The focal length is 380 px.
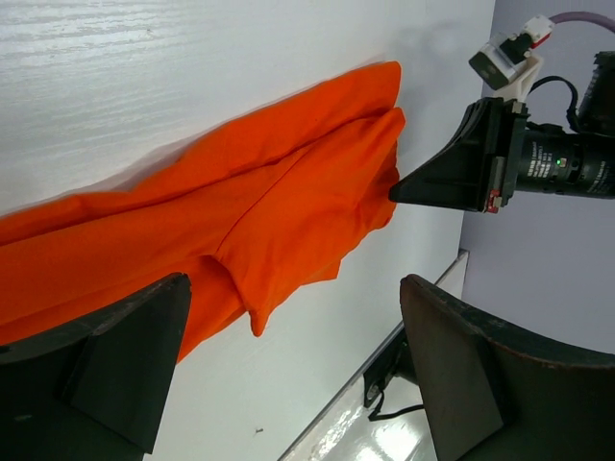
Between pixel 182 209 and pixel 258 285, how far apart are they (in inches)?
3.00

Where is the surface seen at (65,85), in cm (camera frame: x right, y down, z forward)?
(-11.0, -6.7, 16.7)

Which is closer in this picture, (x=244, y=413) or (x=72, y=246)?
(x=72, y=246)

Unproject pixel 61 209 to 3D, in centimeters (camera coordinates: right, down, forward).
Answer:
(-11.7, -1.2, 17.5)

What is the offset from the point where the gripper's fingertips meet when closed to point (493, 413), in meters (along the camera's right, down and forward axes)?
(0.043, 0.019, -0.075)

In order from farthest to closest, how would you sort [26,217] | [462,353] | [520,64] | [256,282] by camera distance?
[520,64], [256,282], [26,217], [462,353]

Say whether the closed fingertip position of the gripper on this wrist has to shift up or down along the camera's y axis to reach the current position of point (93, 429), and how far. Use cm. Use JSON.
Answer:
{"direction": "down", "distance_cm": 2.7}

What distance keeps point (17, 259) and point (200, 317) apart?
106 mm

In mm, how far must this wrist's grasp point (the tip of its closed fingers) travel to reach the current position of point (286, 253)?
132

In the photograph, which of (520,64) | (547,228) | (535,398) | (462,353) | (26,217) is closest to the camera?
(535,398)

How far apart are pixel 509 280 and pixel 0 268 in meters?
0.808

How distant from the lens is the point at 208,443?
314 mm

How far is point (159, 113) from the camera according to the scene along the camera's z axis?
20.4 centimetres

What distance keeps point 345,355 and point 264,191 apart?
0.982 ft

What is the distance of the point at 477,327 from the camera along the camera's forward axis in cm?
8.7

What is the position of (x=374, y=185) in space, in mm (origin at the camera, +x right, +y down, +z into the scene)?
(64, -50, 374)

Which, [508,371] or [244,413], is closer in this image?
[508,371]

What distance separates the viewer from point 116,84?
0.183m

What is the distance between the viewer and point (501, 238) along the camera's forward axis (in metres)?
0.730

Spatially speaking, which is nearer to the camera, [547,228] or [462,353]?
[462,353]

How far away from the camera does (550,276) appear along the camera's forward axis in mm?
701

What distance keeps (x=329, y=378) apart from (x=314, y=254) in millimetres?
221

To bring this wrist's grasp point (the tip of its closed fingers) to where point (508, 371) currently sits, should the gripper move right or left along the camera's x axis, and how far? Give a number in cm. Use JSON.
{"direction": "right", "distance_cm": 4.2}

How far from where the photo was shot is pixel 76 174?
18.0cm

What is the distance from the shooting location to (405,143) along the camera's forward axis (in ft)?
1.433

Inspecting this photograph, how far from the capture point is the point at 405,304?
0.469 feet

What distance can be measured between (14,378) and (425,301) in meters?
0.102
